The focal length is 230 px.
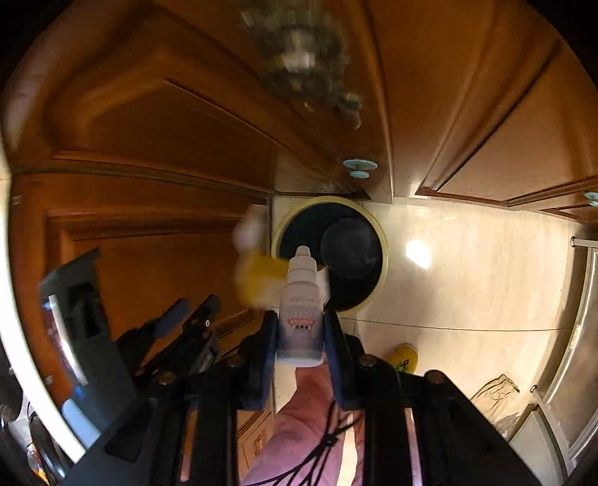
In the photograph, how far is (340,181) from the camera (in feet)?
1.161

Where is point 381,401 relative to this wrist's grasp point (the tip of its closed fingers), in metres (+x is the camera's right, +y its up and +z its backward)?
(0.024, -0.008, 0.072)

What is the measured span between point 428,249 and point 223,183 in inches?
21.39

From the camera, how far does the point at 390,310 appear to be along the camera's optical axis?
0.625 m

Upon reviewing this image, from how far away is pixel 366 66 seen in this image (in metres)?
0.066

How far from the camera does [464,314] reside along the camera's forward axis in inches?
21.12

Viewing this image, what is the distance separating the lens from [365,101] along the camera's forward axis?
9.7 centimetres

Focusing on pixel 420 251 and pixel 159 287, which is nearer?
pixel 159 287

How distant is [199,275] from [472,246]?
2.299 ft

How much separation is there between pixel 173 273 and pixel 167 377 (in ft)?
1.209

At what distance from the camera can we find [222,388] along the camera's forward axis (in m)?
0.064

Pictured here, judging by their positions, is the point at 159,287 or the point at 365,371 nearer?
the point at 365,371

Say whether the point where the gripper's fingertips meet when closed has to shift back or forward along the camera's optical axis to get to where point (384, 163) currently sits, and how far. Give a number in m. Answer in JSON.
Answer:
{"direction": "forward", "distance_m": 0.085}

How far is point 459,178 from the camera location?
27.2 cm

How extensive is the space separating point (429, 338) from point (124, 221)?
2.618 ft

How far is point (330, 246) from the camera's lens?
2.136 feet

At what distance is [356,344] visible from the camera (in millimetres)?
94

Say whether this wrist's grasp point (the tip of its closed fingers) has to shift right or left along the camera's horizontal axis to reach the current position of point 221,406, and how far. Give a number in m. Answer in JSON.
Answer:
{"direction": "left", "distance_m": 0.025}

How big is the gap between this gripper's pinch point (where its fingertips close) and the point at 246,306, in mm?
516

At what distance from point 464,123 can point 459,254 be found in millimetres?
536

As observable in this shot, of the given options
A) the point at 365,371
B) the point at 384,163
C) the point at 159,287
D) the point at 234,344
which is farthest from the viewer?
the point at 234,344

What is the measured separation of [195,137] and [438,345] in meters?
0.762

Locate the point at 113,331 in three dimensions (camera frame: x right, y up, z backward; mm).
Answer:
(-294, -119, -257)

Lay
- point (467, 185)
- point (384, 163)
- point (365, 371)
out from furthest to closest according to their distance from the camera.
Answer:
1. point (467, 185)
2. point (384, 163)
3. point (365, 371)

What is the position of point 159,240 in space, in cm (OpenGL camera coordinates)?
(-24.7, 2.8, -35.0)

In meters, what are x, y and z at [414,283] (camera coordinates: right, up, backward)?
(0.325, -0.077, -0.590)

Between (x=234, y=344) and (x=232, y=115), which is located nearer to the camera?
(x=232, y=115)
